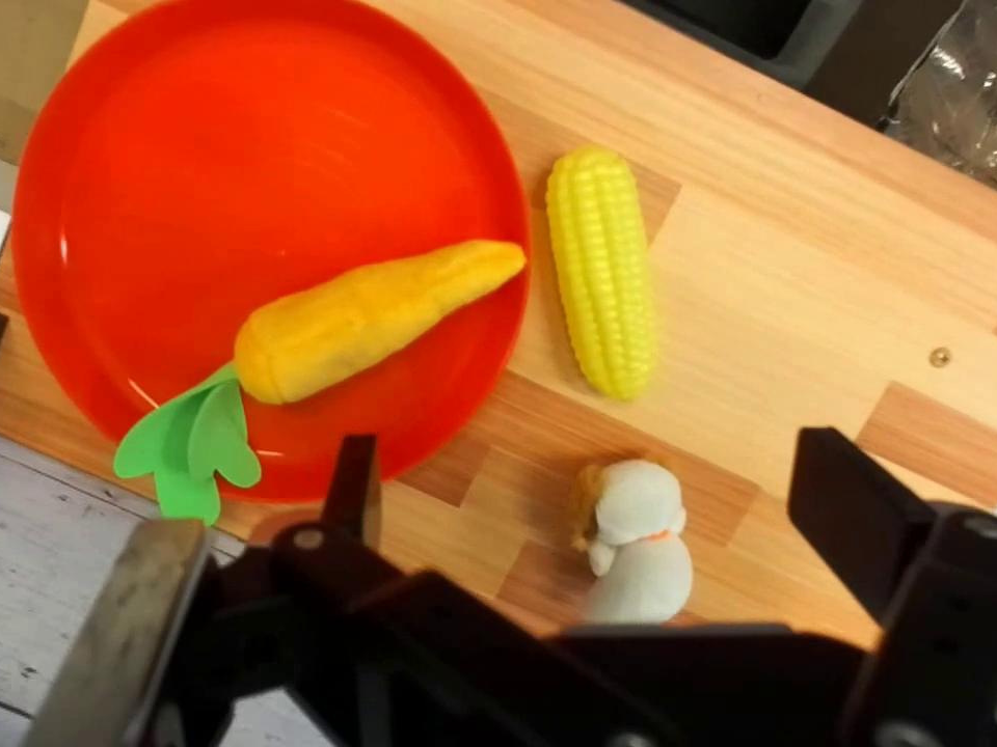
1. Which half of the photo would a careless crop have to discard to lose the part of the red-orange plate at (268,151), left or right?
Left
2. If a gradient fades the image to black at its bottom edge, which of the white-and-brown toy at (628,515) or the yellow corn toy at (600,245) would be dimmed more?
The white-and-brown toy
